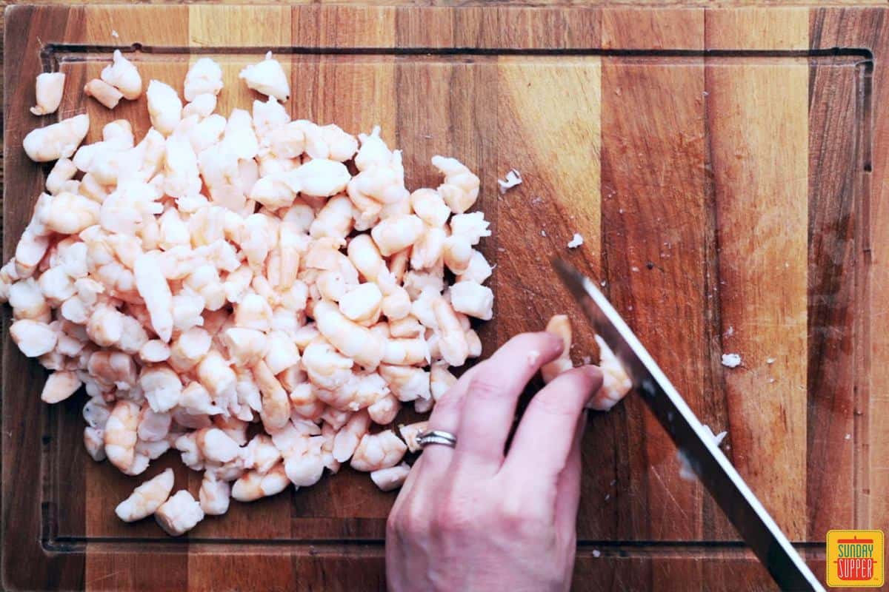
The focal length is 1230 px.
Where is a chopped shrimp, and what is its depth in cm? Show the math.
Position in the image: (610, 379)
Endpoints: (604, 340), (607, 410)
Size in the image = sqrt((607 - 604)**2 + (410 - 340)**2) = 70 px
Actual size ~ 4.0 cm
Distance = focal length * actual size / size in the image = 1230 * 4.0 / 70 = 70.3 cm
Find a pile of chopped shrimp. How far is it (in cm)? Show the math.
Position in the image: (241, 289)
Endpoints: (32, 222), (473, 357)
Size in the image = sqrt((473 - 32)**2 + (357 - 222)**2) = 461 px
Actual size ~ 25.8 cm
Distance = focal length * actual size / size in the image = 1230 * 25.8 / 461 = 68.8 cm
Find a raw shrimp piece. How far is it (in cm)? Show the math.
Position in the image: (155, 294)
Endpoints: (143, 254), (168, 342)
Size in the image = sqrt((168 - 143)**2 + (342 - 254)**2) = 91 px
Actual size ~ 4.8 cm
Distance = focal length * actual size / size in the image = 1230 * 4.8 / 91 = 64.9 cm
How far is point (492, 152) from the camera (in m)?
0.704
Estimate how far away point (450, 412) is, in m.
0.664
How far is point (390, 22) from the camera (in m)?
0.701
